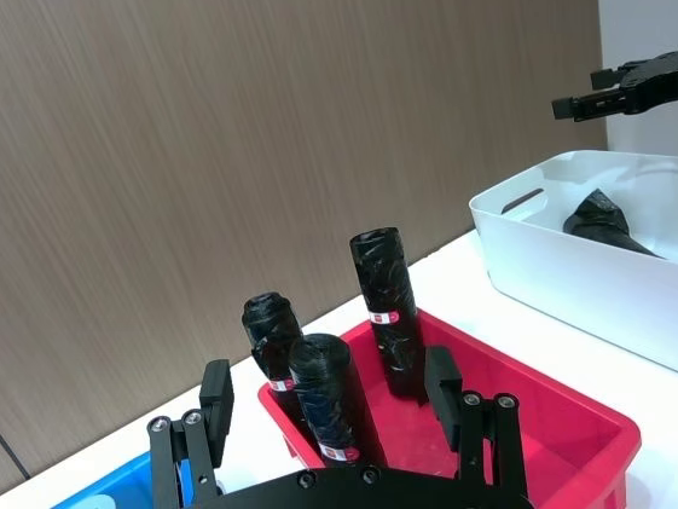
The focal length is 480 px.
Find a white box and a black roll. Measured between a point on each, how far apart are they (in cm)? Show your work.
White box: pixel (627, 298), depth ≈ 40.3 cm
Black roll: pixel (377, 249), depth ≈ 42.0 cm
Offset in the image plane ≈ 21.6 cm
Depth offset = 42.0 − 40.3 = 1.7 cm
Straight-line distance = √(offset in the image plane² + depth offset²) = √(21.6² + 1.7²) = 21.7 cm
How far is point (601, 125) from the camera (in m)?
0.84
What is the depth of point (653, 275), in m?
0.37
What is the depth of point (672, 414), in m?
0.37
